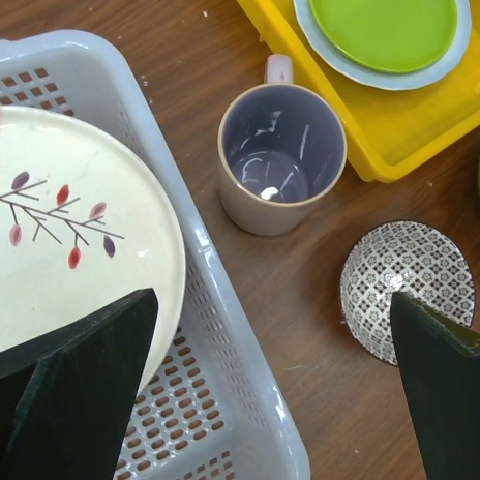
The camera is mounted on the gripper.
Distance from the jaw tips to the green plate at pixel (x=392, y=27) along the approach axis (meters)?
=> 0.327
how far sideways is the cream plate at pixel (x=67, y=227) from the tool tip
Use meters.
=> left: 0.128
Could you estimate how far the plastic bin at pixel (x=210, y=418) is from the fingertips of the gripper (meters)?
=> 0.235
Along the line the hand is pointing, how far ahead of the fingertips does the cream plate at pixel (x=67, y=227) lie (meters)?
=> 0.085
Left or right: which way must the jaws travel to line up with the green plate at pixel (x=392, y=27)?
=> right
